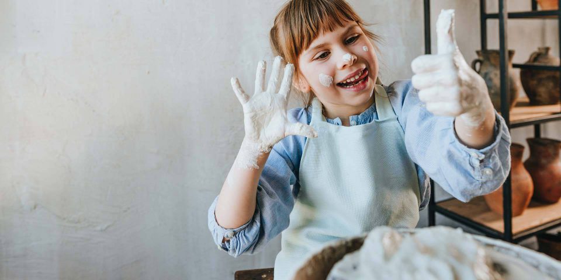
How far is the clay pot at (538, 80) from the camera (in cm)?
182.5
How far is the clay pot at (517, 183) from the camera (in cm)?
171.7
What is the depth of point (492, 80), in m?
1.738
